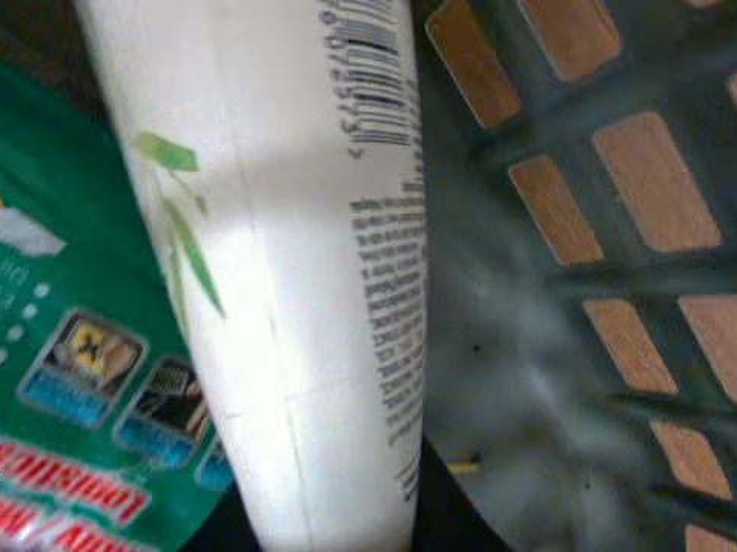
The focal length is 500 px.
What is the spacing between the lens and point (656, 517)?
0.429 ft

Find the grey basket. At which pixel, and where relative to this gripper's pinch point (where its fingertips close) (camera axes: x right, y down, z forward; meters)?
(550, 307), offset (0.048, -0.026, 0.025)

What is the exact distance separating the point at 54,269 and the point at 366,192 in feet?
0.189

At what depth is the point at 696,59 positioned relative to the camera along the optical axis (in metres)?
0.070

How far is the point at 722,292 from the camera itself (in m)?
0.087

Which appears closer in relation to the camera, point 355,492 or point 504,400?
point 355,492

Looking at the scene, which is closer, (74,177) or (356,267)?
(356,267)

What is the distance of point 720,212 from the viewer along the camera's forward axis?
7.9cm

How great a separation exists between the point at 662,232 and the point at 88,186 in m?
0.101

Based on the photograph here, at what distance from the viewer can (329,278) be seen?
0.061m

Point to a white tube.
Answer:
(272, 244)

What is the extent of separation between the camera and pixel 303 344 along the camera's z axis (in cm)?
6.1

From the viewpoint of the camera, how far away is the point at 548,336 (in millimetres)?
123

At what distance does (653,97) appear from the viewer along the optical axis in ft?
0.253

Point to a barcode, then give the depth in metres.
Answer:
(372, 69), 0.062 metres

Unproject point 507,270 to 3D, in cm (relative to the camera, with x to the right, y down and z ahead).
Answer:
(3.3, -0.1, 11.9)

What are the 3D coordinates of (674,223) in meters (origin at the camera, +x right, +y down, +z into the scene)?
(0.052, -0.009, 0.086)

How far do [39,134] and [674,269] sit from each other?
115 millimetres

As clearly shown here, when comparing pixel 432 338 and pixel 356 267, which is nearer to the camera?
pixel 356 267
